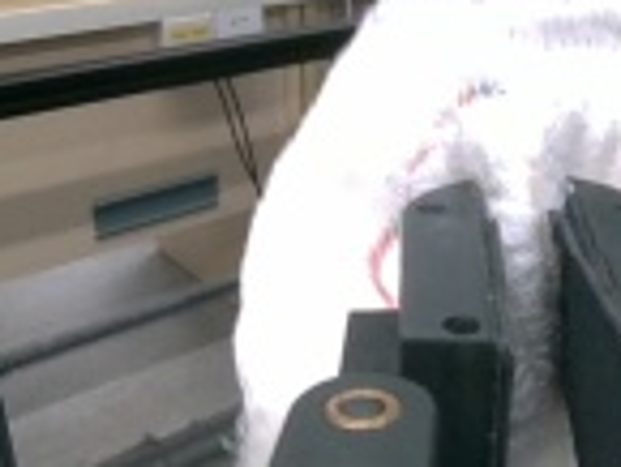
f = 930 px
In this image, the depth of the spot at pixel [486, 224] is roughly 9.5 centimeters.
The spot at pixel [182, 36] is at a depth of 138.5 centimeters.
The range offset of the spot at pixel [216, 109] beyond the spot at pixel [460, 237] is 140.9 centimeters.
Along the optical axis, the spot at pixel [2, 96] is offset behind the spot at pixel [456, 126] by 85.8 centimeters.
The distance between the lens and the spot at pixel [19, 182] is 137.6 centimeters.
